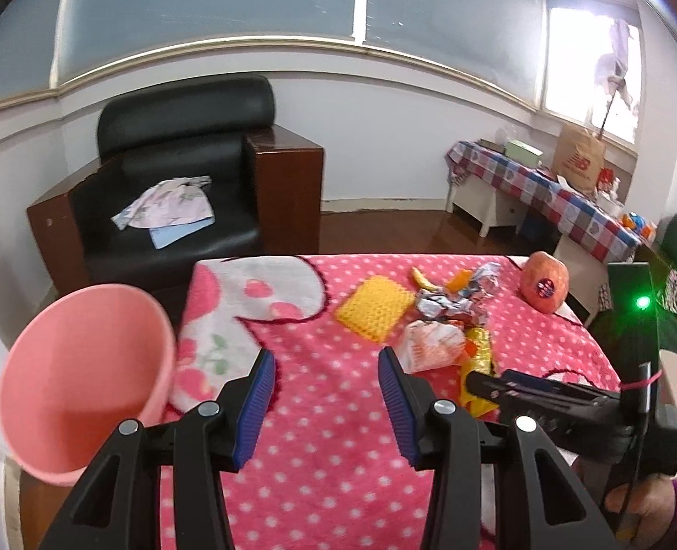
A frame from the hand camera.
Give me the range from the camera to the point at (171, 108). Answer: 86.9 centimetres
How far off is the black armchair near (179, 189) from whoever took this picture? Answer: 79.6 centimetres
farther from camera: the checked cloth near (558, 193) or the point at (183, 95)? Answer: the checked cloth near (558, 193)
